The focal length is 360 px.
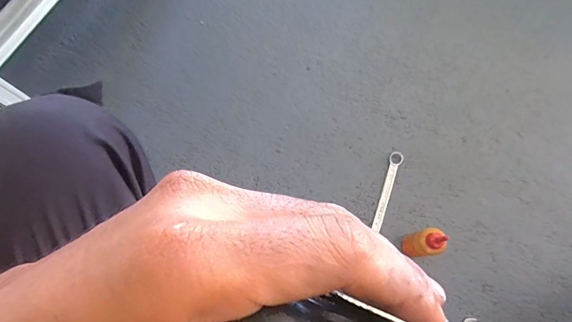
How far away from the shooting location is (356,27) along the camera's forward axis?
0.84 m

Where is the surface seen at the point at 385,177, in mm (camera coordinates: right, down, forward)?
(199, 34, 727)

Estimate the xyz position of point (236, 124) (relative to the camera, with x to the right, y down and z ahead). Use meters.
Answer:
(-0.104, -0.077, 0.758)

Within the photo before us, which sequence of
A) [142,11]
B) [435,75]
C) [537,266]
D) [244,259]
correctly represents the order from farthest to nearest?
[142,11]
[435,75]
[537,266]
[244,259]

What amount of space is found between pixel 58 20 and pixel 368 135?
73.2 centimetres

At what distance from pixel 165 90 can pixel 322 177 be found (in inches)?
15.19

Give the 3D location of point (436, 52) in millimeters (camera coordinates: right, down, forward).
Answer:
(336, -241, 806)

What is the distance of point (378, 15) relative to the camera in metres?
0.84

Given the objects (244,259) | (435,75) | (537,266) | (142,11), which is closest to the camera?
(244,259)

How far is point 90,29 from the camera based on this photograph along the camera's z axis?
0.84m

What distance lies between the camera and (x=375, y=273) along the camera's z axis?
0.317ft

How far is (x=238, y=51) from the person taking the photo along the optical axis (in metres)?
0.83

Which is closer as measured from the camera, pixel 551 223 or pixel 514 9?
pixel 551 223

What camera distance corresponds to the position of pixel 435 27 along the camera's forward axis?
0.83m

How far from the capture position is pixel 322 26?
33.12 inches

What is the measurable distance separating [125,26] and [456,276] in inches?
34.87

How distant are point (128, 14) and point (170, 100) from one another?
0.27 metres

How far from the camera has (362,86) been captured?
0.80 metres

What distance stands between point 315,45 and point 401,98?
22.8cm

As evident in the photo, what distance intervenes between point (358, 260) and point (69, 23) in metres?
0.97

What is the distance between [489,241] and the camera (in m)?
0.69

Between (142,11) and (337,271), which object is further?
(142,11)

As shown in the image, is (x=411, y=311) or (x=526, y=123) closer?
(x=411, y=311)
